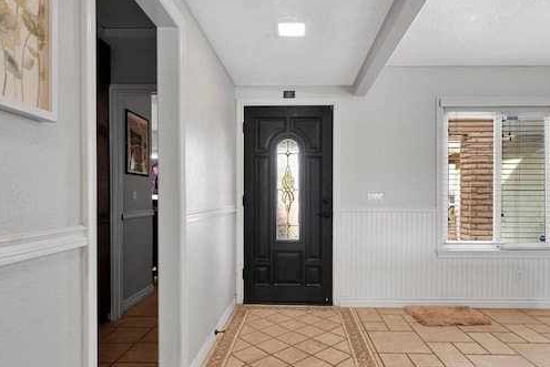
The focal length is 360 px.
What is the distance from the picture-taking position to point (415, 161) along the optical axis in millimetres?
3755

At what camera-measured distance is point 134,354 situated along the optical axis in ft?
8.76

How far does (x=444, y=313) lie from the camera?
342 centimetres

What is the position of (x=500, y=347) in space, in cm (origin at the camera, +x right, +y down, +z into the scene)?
(174, 127, 268)

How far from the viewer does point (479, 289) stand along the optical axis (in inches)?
144

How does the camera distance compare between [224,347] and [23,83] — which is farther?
[224,347]

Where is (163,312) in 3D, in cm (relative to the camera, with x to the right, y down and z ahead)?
(-65, 75, 210)

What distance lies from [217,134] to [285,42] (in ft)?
3.04

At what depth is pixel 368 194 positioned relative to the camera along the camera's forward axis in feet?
12.5

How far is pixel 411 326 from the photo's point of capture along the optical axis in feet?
10.3

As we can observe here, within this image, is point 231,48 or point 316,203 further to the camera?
point 316,203

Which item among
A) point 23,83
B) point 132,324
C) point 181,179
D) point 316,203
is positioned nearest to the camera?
point 23,83

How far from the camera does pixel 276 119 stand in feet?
13.0

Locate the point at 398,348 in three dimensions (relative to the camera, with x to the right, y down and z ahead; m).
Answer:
(0.94, 1.26, 2.68)

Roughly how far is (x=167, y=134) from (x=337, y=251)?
2.35m

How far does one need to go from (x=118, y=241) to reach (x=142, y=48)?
73.9 inches

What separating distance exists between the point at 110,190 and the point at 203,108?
4.88 ft

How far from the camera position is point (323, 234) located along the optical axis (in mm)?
3882

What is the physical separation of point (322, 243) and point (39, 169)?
3184 mm

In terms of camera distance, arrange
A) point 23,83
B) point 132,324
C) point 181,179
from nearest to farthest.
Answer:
point 23,83 → point 181,179 → point 132,324

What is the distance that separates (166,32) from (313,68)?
5.25 feet

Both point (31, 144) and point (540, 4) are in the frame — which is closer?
point (31, 144)

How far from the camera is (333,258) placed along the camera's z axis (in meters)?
3.83
